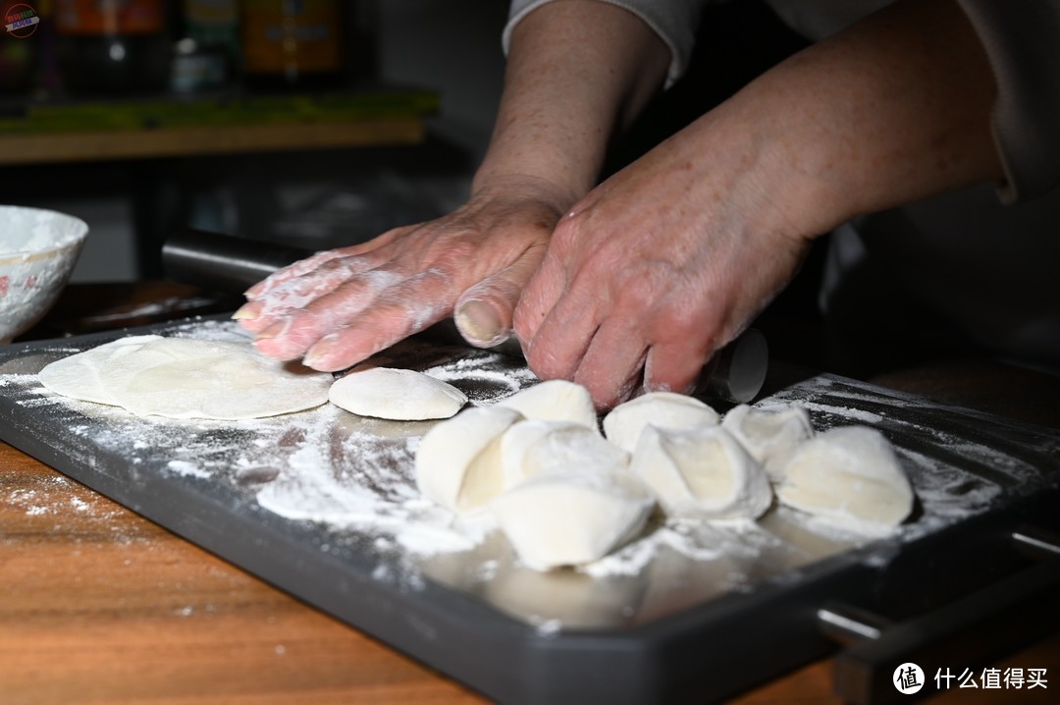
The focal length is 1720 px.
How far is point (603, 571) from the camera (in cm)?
54.0
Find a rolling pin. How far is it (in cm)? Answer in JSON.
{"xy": [264, 258], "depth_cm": 80.9}
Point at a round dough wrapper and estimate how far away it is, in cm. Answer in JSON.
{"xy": [187, 380], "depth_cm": 68.9}
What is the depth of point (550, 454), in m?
0.578
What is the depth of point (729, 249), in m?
0.634
